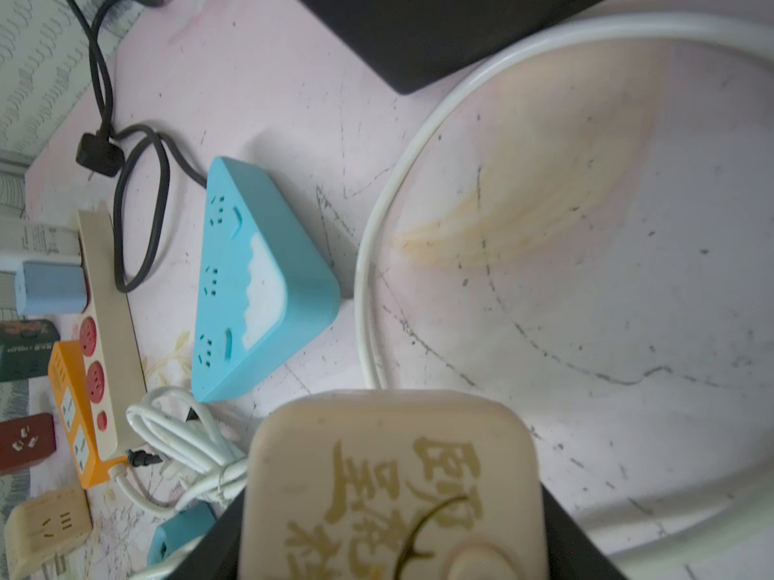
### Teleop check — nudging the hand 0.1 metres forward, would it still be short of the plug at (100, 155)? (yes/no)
yes

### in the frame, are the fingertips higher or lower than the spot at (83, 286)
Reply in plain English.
The fingertips are lower in the frame.

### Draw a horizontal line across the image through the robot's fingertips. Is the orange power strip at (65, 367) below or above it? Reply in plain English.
In the image, the orange power strip at (65, 367) is above the robot's fingertips.

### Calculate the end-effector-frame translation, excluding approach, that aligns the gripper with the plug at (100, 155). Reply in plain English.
Correction is 0.306 metres left and 0.048 metres up.

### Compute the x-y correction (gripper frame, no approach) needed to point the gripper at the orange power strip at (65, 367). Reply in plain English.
Move 0.356 metres left and 0.148 metres down.

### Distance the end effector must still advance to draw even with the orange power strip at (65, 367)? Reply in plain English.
About 0.214 metres, forward only.

